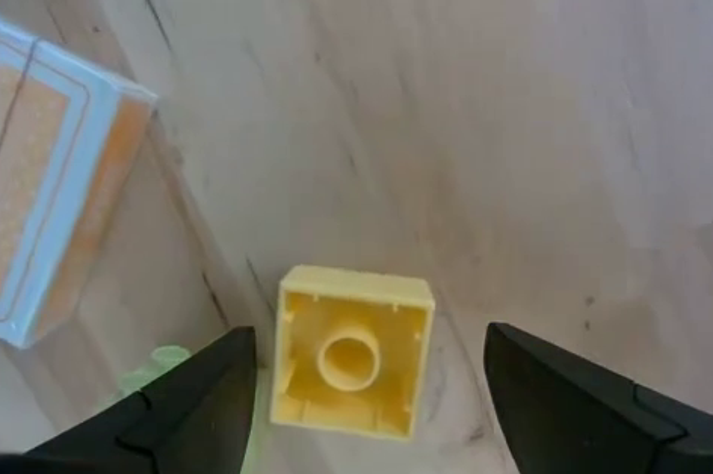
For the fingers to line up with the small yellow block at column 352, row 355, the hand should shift 0.6 cm left.
